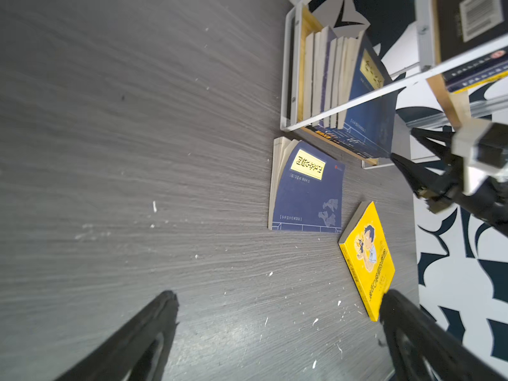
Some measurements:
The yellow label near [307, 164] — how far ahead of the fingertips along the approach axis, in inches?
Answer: about 10.1 in
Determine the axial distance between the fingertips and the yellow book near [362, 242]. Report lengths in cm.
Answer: about 29.7 cm
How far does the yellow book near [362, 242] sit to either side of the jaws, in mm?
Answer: right 188 mm
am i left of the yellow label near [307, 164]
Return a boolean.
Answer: true
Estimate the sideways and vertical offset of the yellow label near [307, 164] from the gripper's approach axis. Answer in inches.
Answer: right 2.0 in, then down 1.7 in
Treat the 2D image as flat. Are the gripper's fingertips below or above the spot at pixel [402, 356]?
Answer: above
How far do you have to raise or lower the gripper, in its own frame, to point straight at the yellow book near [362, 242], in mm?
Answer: down 231 mm
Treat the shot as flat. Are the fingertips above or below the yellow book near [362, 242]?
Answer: below
